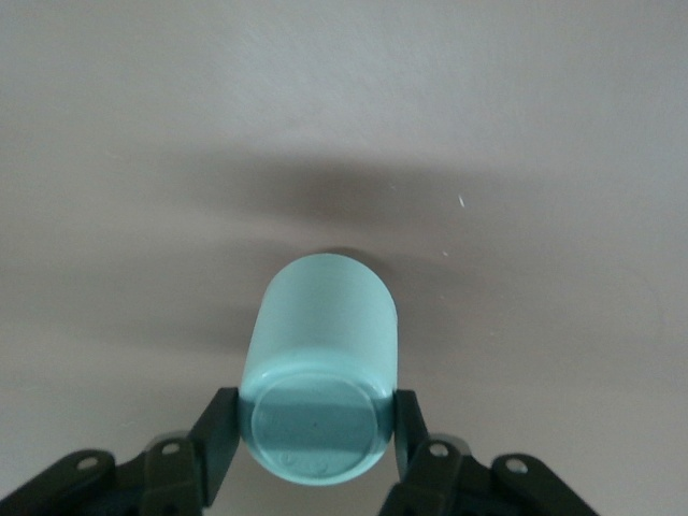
(1) Measure point (585, 60) to point (219, 411), straight line. Use millimetres. Digits only.
Solution: 239
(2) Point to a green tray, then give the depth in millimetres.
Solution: No green tray in view
(3) Point (533, 65) closer than the cup?
Solution: No
